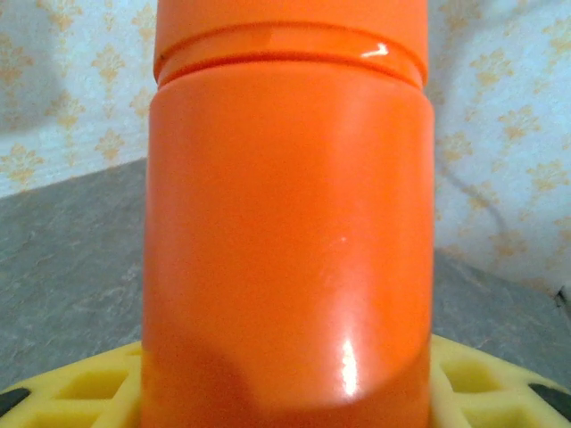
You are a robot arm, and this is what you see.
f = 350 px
Quick one: the surface at (x=93, y=296) nearer the lens than the surface at (x=508, y=122)? Write 1 for yes and 0 for no.
1
Depth estimate for the surface at (x=124, y=168), please. Tell me briefly.
58.6 cm or so.
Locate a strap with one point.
I can't find the strap in this picture.
Point to an orange cylindrical bottle.
(x=290, y=224)
